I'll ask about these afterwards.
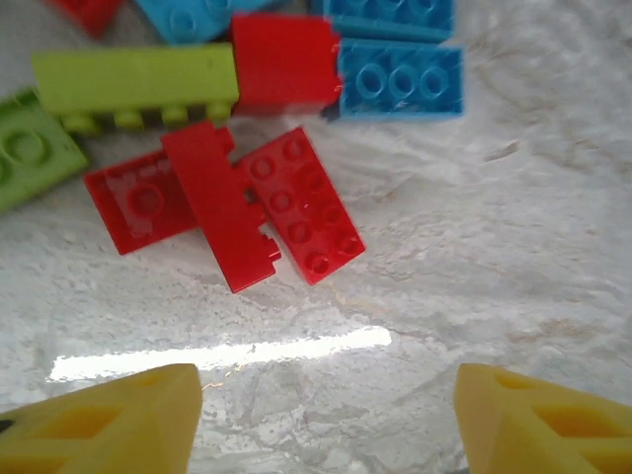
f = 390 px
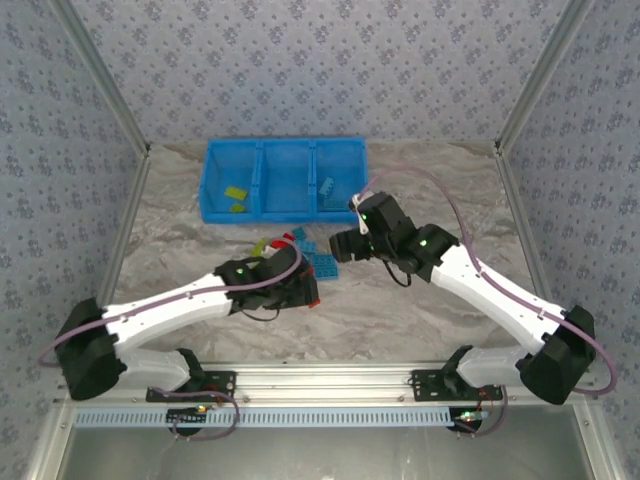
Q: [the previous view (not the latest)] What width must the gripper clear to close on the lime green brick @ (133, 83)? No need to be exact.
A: 3cm or so.
